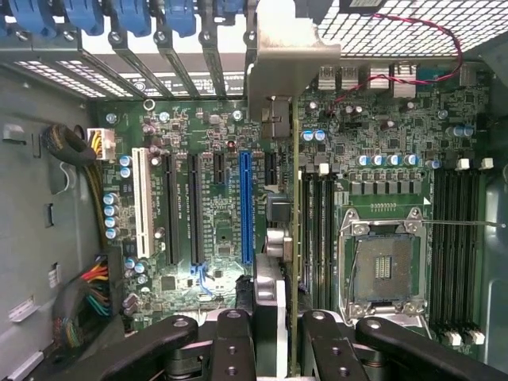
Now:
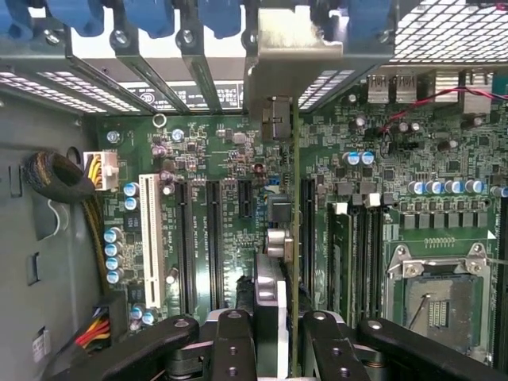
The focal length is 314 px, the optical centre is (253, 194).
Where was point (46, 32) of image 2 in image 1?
[65, 32]
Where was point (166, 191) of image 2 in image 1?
[154, 162]
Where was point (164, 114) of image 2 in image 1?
[153, 99]
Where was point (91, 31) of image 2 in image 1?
[95, 32]
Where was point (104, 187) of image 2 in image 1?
[104, 157]
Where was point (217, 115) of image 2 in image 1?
[196, 100]
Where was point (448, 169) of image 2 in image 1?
[390, 145]
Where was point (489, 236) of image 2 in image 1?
[425, 202]
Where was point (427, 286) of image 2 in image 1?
[373, 244]
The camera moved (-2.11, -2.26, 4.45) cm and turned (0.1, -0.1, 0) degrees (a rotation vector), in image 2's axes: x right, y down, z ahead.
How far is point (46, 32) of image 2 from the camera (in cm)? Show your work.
In image 1: (65, 32)
Lens distortion: small
With the camera's turn undone = (65, 32) rotated by (-0.1, 0.1, 0) degrees = (66, 33)
Shift in x = 66 - 46 = 20 px
Pixels from centre = 66 - 253 = -187 px
Depth = (focal length * move right - pixels from centre * move ahead) / shift = (314 * (-2.11) - (-187) * 4.45) / 20 = (-662.54 - (-832.15)) / 20 = 169.61 / 20 = 8.5 cm
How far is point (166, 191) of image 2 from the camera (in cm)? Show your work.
In image 1: (154, 162)
Lens distortion: small
With the camera's turn undone = (154, 162) rotated by (-0.1, 0.1, 0) degrees = (155, 163)
Shift in y = 163 - 191 = -28 px
Pixels from centre = 163 - 194 = -31 px
Depth = (focal length * move down - pixels from centre * move ahead) / shift = (314 * (-2.26) - (-31) * 4.45) / (-28) = (-709.64 - (-137.95)) / (-28) = -571.69 / (-28) = 20.4 cm
